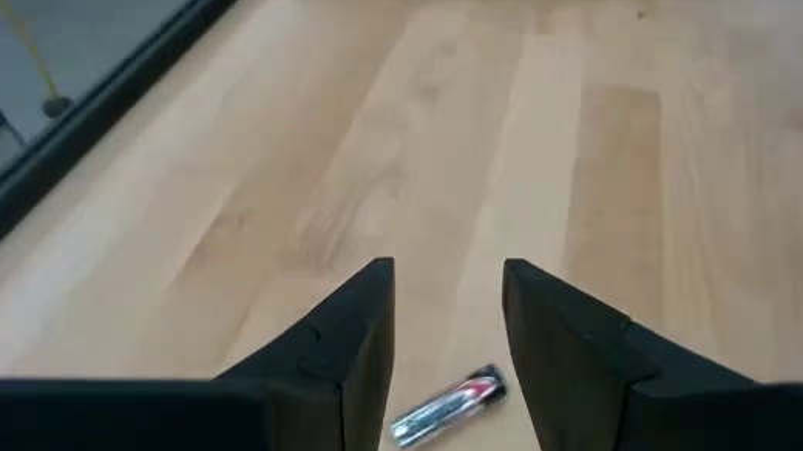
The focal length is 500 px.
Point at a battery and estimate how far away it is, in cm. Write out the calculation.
Pixel: (448, 408)
Edge pixels: (394, 440), (502, 375)
Size in the image = sqrt((502 - 394)^2 + (440 - 375)^2) = 126 px
True size: about 5.2 cm
Distance = focal length * true size / size in the image = 500 * 5.2 / 126 = 20.6 cm
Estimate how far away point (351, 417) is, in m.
0.061
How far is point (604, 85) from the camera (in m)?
0.345
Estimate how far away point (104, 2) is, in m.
2.250
